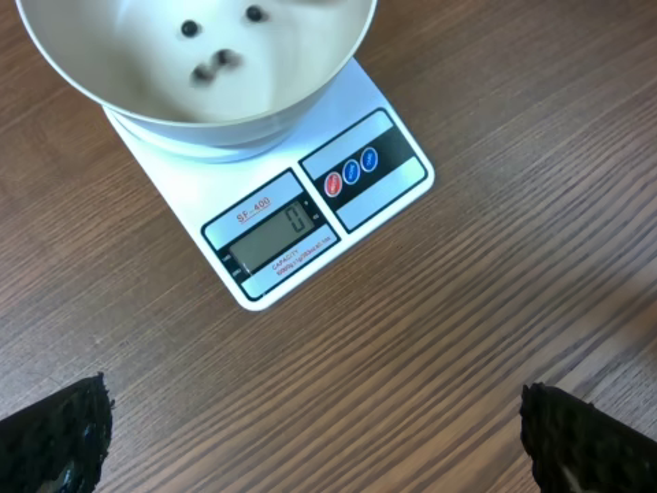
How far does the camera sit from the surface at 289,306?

28.4 centimetres

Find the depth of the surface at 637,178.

32.1 centimetres

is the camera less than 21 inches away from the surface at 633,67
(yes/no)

yes

